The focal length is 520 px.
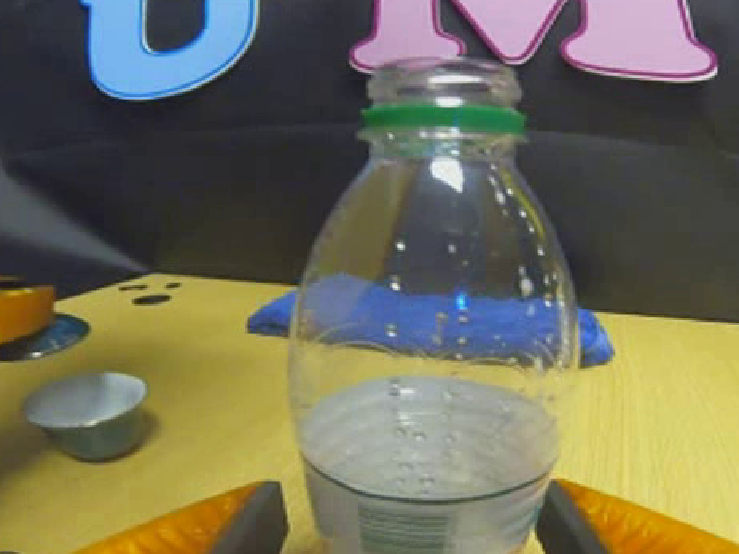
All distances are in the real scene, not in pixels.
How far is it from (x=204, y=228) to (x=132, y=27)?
1.252ft

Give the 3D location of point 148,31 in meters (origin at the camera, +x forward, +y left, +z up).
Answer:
(0.659, 0.329, 0.430)

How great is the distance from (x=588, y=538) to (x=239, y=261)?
713 millimetres

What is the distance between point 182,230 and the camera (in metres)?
0.748

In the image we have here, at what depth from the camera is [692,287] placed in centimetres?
57.6

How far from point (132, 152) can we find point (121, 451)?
1.883 ft

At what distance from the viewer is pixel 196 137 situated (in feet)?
2.317

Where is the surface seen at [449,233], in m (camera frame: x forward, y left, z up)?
(0.100, -0.015, 0.010)

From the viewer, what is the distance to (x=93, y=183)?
71.9cm

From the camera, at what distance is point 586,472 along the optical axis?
0.870 ft

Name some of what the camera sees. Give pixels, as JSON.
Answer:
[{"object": "cup", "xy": [89, 413]}, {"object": "water bottle", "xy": [429, 360]}]

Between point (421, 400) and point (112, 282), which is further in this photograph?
point (112, 282)

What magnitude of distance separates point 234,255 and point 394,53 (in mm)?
392

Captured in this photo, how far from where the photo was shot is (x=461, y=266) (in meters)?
0.100

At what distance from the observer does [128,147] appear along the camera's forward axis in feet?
2.323

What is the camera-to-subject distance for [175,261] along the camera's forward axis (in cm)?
76.0
